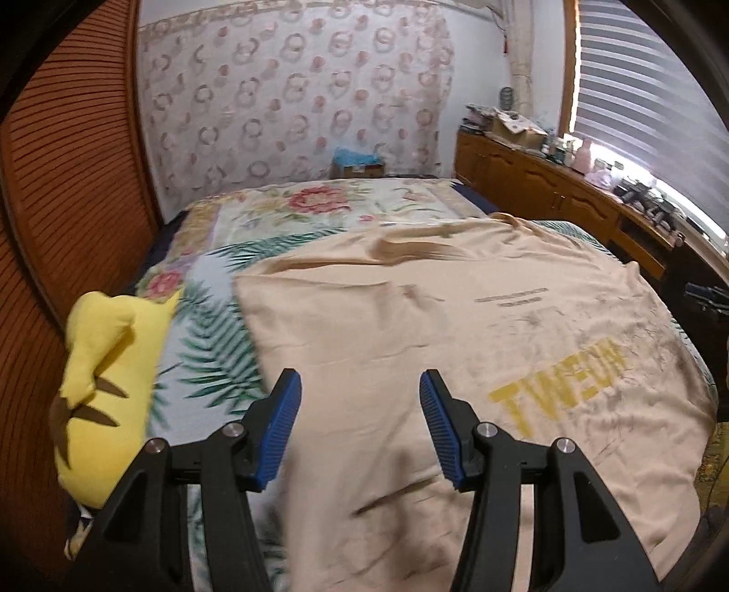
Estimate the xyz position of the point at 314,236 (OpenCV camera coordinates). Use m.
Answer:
(-0.059, -0.083, 0.341)

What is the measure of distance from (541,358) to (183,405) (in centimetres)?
28.8

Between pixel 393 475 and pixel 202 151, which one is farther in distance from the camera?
pixel 202 151

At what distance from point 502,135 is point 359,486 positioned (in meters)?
2.062

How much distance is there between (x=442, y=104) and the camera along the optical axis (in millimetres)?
1690

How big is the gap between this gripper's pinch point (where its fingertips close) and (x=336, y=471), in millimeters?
63

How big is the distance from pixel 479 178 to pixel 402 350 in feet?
6.867

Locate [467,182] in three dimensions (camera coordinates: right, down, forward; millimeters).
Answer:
(861, -980, 2010)

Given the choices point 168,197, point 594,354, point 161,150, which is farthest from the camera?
point 168,197

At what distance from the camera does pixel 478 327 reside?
22.9cm

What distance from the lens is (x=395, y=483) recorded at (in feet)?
0.436

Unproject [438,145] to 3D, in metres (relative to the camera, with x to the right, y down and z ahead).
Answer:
(0.610, -1.262, 1.924)

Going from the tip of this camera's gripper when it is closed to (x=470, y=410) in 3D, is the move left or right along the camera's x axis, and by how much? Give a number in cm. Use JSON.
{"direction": "right", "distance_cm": 3.8}

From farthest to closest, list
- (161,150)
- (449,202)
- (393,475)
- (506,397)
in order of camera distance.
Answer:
(161,150)
(449,202)
(506,397)
(393,475)

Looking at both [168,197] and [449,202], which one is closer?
[449,202]

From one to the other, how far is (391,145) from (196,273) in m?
1.997

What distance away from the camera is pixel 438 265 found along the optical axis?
0.295 meters

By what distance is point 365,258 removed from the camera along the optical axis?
0.965 ft

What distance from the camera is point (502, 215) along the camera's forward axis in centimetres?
38.3

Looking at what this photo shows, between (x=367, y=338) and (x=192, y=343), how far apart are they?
0.150 metres

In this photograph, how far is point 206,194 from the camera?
5.615 ft

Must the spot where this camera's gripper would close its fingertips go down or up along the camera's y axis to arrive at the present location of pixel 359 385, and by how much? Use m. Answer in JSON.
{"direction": "down", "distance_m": 0.021}

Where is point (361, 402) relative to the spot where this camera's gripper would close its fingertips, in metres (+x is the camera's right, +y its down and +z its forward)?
(0.001, 0.030, 0.044)

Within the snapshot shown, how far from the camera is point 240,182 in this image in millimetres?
1749

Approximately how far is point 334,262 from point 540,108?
2234 millimetres

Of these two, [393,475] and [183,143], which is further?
[183,143]

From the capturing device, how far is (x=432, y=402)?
0.322ft
